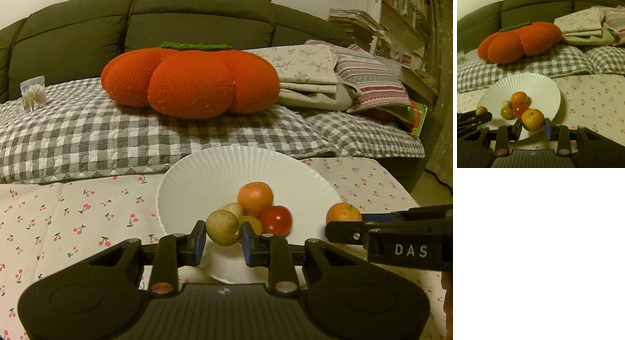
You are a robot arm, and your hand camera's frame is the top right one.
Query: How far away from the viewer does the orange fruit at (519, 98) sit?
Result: Roughly 0.251 m from the viewpoint.
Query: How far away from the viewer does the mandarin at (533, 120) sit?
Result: Roughly 0.126 m from the viewpoint.
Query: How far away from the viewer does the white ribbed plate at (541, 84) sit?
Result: Roughly 0.277 m from the viewpoint.
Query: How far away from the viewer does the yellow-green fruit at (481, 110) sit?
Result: Roughly 0.186 m from the viewpoint.
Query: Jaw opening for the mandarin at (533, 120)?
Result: Somewhere near 0.029 m.
